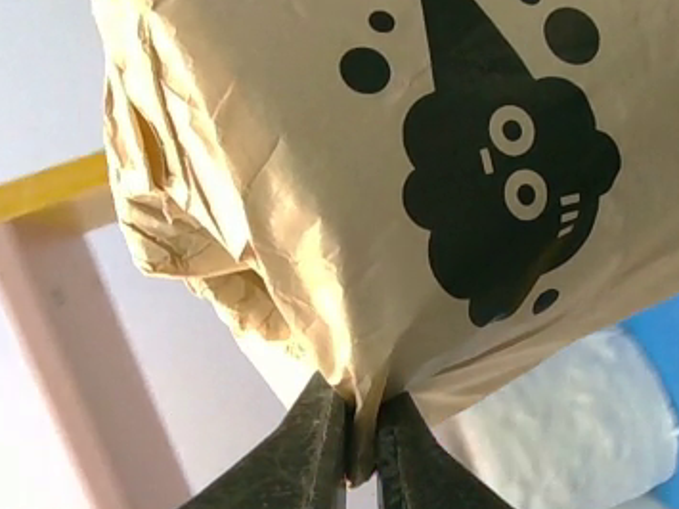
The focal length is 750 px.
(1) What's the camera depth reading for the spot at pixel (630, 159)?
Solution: 12.5 cm.
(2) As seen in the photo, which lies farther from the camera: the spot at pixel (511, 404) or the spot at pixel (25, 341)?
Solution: The spot at pixel (511, 404).
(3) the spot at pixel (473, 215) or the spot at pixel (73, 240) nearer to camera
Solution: The spot at pixel (473, 215).
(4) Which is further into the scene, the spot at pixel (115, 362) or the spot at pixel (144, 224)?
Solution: The spot at pixel (115, 362).
